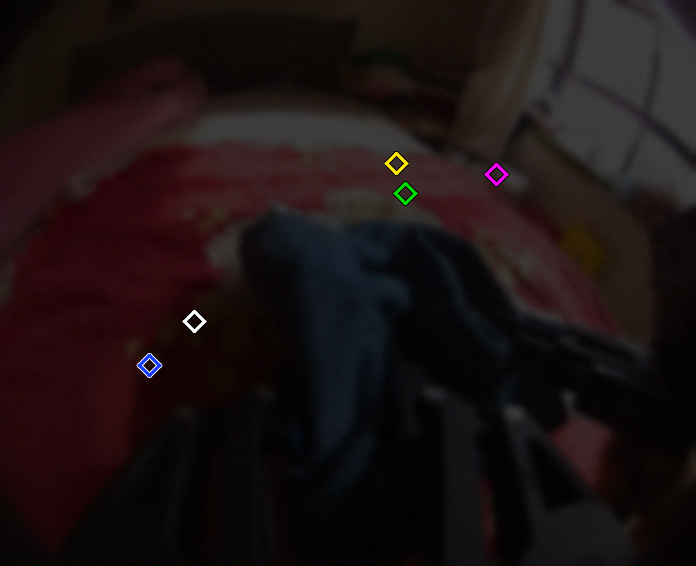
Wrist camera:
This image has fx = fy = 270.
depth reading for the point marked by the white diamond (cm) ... 17.4
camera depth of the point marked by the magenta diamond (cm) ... 117.5
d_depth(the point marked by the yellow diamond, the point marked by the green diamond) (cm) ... 10.1
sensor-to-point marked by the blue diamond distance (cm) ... 14.1
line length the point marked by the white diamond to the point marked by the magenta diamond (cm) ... 145.8
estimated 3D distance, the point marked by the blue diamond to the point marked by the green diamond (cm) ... 39.0
